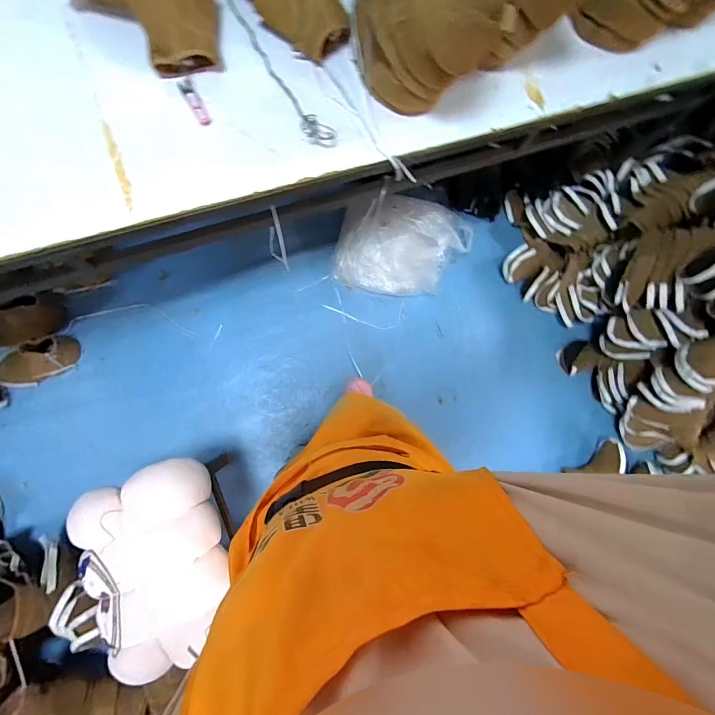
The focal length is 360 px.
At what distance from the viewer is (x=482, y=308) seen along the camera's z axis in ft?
4.890

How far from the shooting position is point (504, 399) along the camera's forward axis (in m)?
1.477

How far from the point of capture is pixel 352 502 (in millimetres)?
321

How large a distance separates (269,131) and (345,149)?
0.152 metres

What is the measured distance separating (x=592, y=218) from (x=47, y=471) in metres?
2.197

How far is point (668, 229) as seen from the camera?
1.252 metres

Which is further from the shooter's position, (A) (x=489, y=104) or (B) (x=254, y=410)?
(B) (x=254, y=410)

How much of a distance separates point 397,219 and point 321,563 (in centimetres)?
125.8

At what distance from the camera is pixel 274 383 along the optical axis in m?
1.381

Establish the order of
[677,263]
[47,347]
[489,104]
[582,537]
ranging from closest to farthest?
[582,537] → [489,104] → [677,263] → [47,347]

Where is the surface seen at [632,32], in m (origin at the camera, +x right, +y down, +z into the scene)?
(0.620, -0.732, 0.805)

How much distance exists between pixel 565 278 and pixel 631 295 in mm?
246

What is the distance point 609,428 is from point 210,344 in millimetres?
1661

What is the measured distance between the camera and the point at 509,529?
22.9cm

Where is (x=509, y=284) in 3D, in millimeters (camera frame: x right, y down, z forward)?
(634, -306, 1491)

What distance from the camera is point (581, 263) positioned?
1438 millimetres

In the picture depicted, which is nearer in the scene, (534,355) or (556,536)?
(556,536)

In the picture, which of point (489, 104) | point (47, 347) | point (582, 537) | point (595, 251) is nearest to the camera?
point (582, 537)

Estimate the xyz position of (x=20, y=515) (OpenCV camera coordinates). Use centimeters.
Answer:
(-114.9, 53.8, 121.6)

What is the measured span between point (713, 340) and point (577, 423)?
52.4 cm

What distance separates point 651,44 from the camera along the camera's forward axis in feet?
2.770

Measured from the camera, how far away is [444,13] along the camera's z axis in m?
0.541
